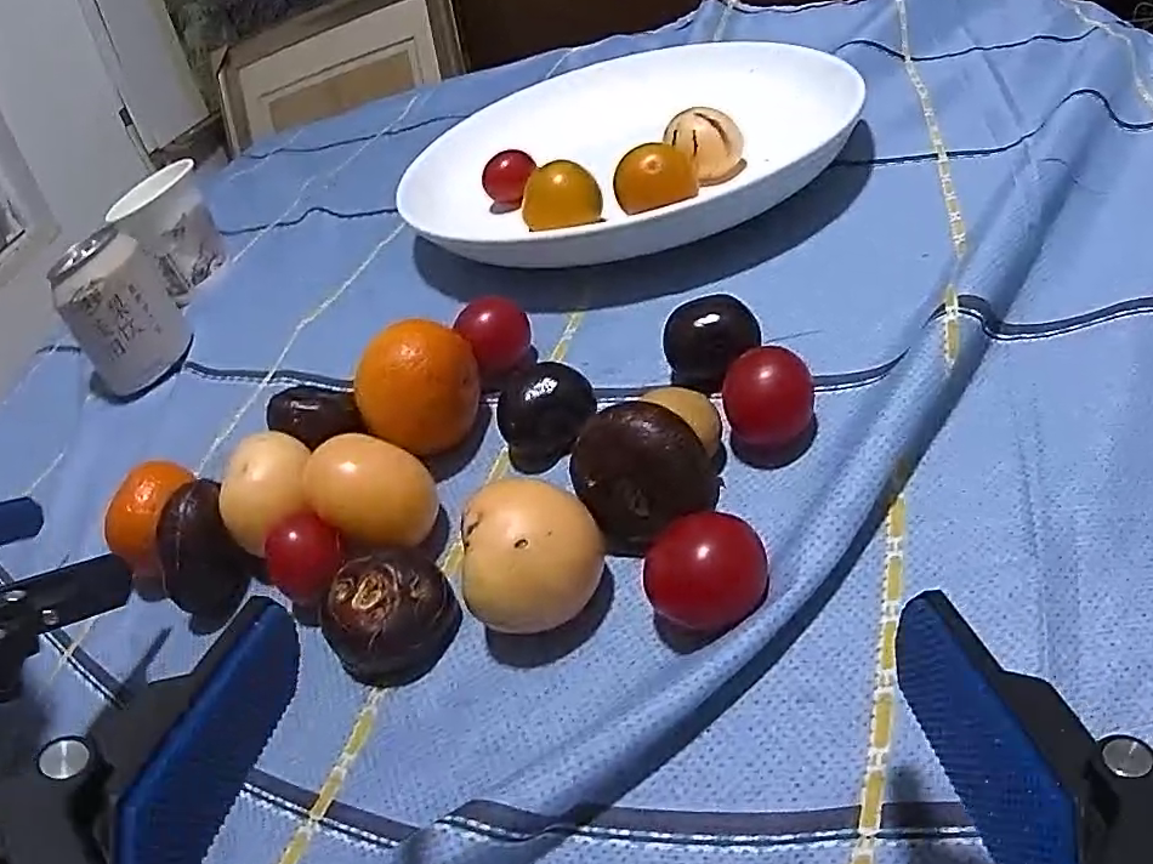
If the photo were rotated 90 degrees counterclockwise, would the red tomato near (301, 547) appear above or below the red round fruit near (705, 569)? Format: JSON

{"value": "below"}

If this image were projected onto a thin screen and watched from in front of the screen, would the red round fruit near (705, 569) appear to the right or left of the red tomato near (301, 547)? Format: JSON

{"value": "right"}

